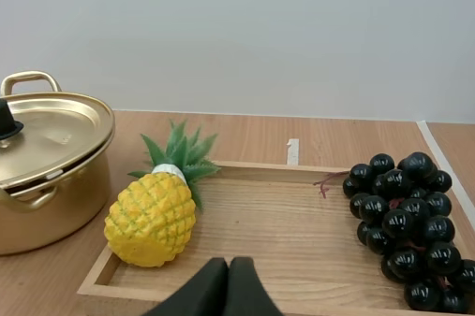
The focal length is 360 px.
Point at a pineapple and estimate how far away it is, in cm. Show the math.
Location: (149, 222)
Endpoints: (132, 182), (195, 208)
Apparent size = √((195 - 132)² + (208 - 182)²) = 68 px
Actual size ≈ 4.7 cm
Distance from the camera = focal length × actual size / apparent size = 360 × 4.7 / 68 = 24.9 cm
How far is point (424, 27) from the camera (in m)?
0.404
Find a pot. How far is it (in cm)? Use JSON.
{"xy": [38, 165], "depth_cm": 26.1}
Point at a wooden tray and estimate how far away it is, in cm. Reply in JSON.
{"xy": [265, 213], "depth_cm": 31.4}
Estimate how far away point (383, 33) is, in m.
0.411
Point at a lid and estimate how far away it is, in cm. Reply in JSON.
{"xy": [23, 143], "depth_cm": 28.1}
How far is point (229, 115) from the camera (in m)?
0.485
